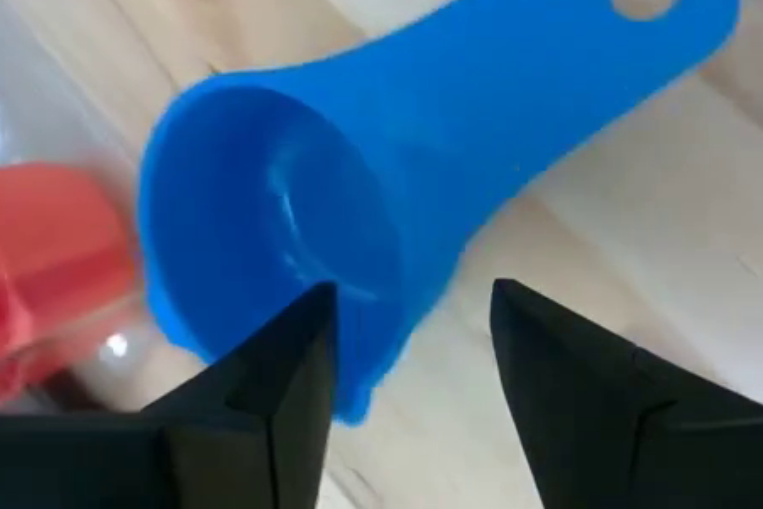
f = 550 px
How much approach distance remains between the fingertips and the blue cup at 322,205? 5.9 cm.
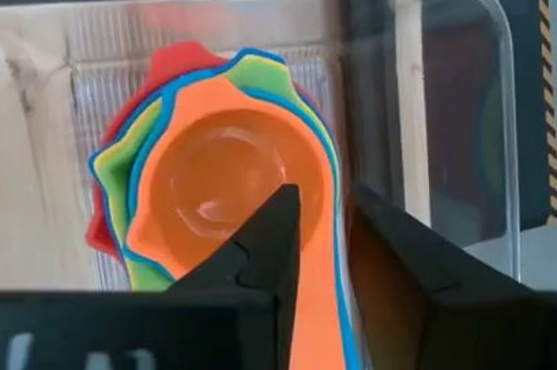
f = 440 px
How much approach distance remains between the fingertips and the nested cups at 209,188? 2.6 cm.
